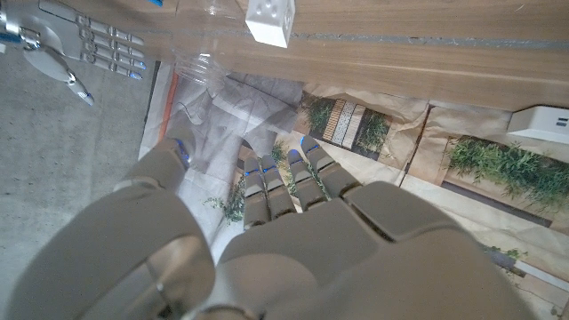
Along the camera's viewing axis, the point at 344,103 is 0.590 m out.
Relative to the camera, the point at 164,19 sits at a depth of 0.472 m.
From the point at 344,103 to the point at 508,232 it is 0.465 m.
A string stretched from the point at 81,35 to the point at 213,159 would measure 0.487 m.
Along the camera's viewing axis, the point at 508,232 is 0.447 m out.
